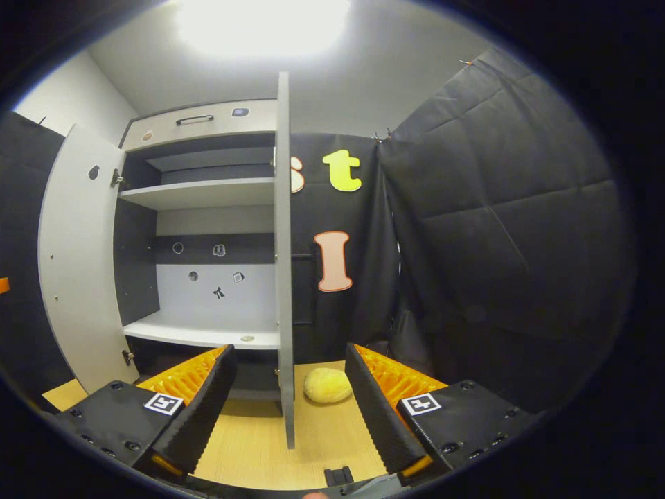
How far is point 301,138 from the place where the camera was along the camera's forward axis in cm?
83.3

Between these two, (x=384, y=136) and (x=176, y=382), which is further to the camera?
(x=384, y=136)

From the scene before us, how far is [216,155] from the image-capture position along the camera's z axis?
49.4 centimetres

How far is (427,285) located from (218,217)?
699mm

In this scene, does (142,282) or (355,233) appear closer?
(142,282)

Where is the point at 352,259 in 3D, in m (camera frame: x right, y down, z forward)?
(0.074, 0.042, 0.826)

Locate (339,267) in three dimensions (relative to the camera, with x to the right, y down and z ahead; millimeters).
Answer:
(28, 75, 810)

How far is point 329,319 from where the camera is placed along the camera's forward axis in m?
0.794

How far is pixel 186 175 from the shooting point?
536 millimetres

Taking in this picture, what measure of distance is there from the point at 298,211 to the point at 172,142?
50.8 cm

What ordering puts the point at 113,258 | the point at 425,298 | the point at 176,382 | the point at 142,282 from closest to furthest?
the point at 176,382 → the point at 113,258 → the point at 142,282 → the point at 425,298

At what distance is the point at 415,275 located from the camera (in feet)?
2.480

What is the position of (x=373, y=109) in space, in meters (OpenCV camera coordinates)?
(0.251, -0.809, 0.922)

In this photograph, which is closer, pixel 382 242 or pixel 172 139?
pixel 172 139

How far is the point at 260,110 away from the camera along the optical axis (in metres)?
0.378

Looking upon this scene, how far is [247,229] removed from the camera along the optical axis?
580mm

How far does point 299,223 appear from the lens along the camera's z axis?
78.3 cm

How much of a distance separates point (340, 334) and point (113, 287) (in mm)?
771

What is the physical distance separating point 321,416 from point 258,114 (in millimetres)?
742

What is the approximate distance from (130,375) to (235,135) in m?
0.704

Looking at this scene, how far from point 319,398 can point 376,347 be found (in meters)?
0.521

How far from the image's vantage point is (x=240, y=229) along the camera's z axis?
57.6 centimetres

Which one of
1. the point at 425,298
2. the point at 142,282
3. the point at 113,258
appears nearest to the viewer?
the point at 113,258
